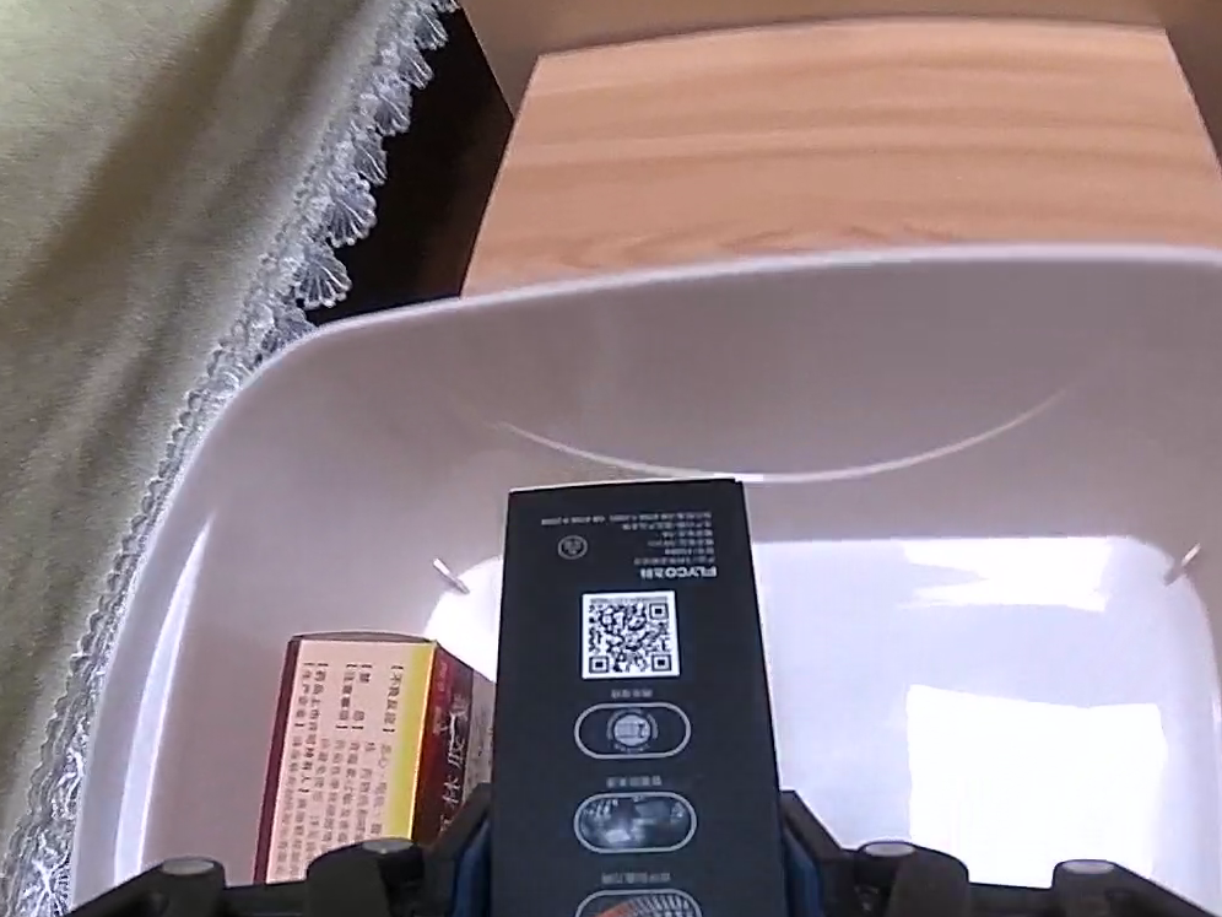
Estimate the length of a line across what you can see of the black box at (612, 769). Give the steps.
Actual size: about 3.4 cm
Edges: (496, 772), (776, 767)
Apparent size = sqrt((776 - 496)^2 + (772 - 767)^2) = 280 px
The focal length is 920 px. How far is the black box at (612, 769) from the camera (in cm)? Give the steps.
Depth = focal length * actual size / apparent size = 920 * 3.4 / 280 = 11.2 cm
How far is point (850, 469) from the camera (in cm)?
24.1
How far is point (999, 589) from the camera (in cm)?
25.3
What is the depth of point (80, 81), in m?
0.308
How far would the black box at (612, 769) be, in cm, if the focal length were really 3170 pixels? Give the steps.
Depth = focal length * actual size / apparent size = 3170 * 3.4 / 280 = 38.5 cm
